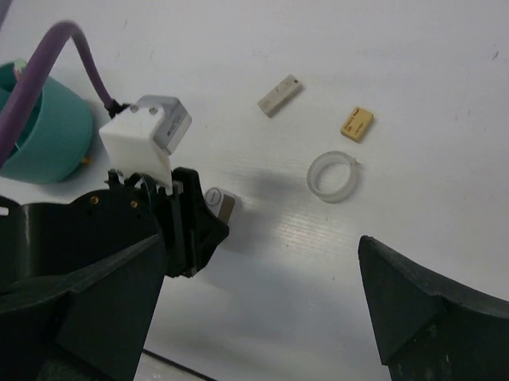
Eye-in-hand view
> how much to nudge the hand left or right for the round teal organizer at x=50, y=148
I need it in cm. Number only. Count right as positive.
-27.4
> Does the TCP fall short of the round teal organizer after 30 centimeters along its heading?
No.
